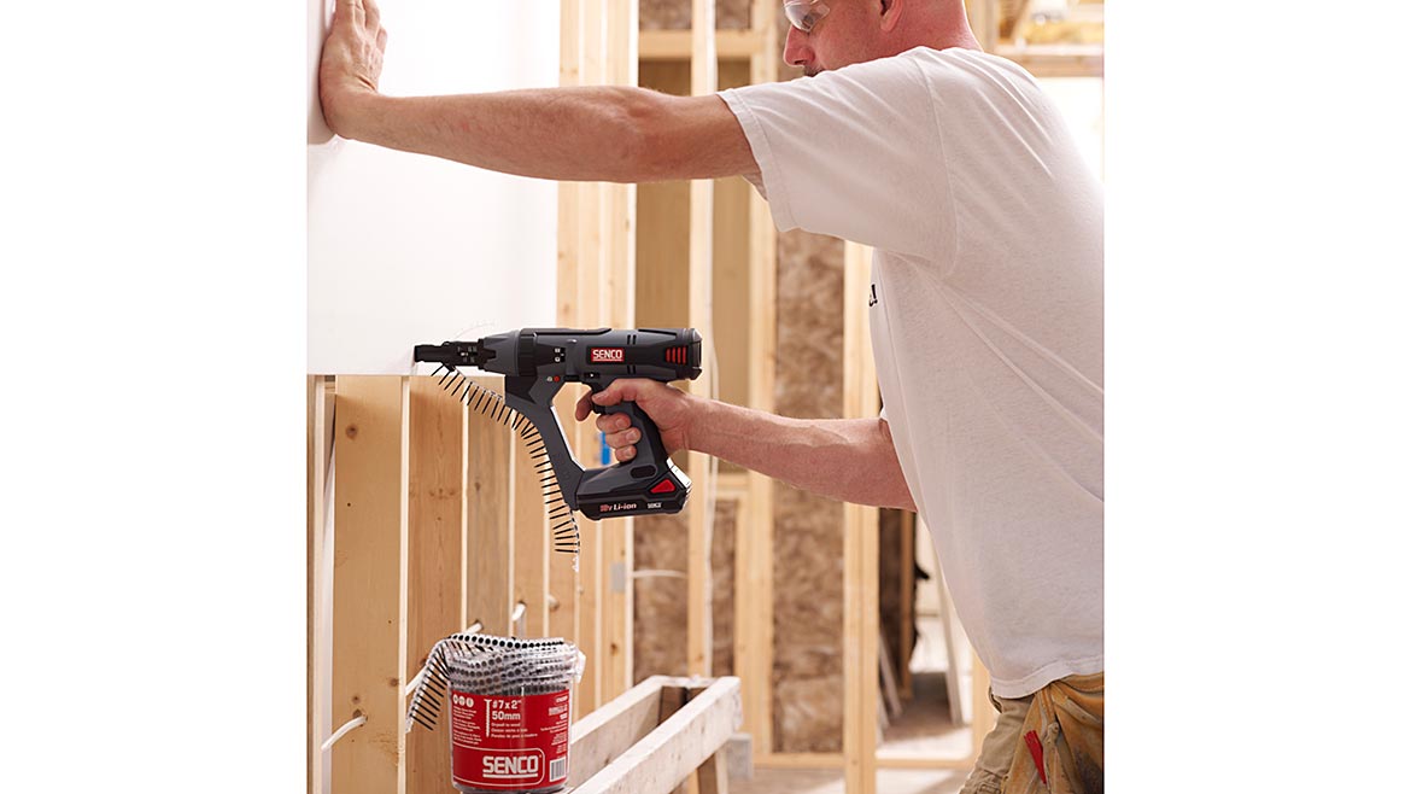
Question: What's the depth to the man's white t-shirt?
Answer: The range from the camera to the man's white t-shirt is 2.03 meters.

